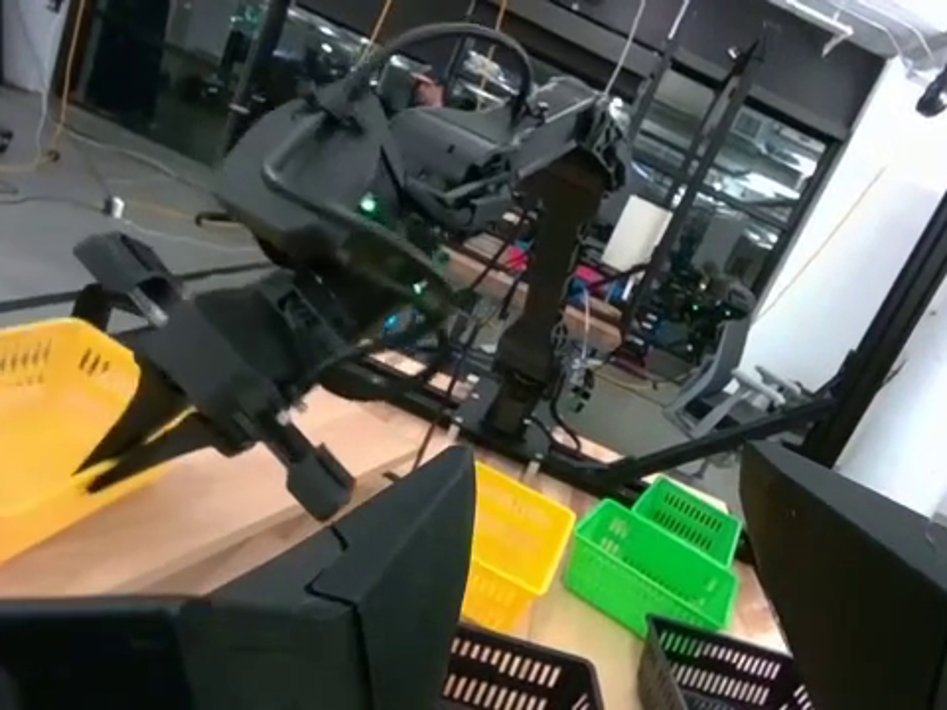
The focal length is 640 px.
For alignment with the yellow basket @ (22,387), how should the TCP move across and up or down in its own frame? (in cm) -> Move the gripper 34.4cm left and 9.6cm down.
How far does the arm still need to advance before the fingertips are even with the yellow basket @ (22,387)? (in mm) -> About 272mm, forward only.
